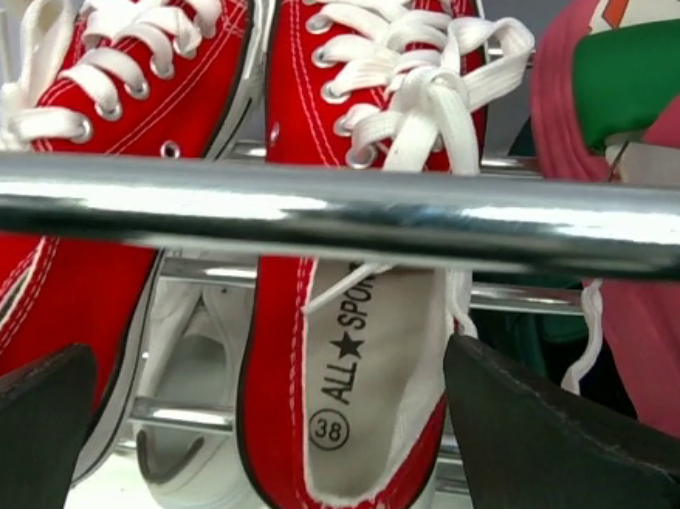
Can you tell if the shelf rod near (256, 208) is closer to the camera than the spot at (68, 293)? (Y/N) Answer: Y.
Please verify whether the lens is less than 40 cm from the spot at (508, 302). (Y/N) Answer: Y.
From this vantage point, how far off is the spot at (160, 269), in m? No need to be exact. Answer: ~0.22 m.
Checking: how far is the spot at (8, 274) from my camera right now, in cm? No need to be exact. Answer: ~18 cm.
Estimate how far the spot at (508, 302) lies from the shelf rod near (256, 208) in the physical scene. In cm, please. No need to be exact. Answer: ~18 cm.
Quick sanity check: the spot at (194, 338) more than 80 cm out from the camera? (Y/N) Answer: N.
